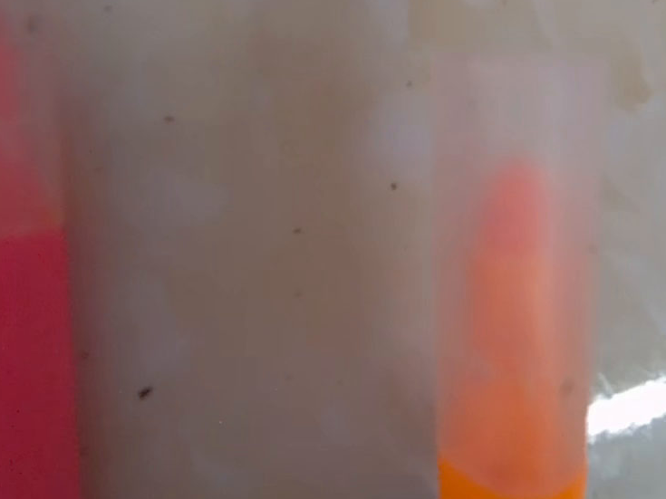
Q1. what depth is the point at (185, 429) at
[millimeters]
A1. 97 millimeters

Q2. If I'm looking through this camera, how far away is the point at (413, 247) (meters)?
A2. 0.091 meters

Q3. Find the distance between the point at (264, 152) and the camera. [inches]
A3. 3.5 inches

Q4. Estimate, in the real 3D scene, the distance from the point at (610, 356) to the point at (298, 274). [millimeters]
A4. 51 millimeters

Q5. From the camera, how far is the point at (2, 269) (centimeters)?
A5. 8.3 centimeters

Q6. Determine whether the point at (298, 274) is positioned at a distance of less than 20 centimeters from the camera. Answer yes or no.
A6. yes

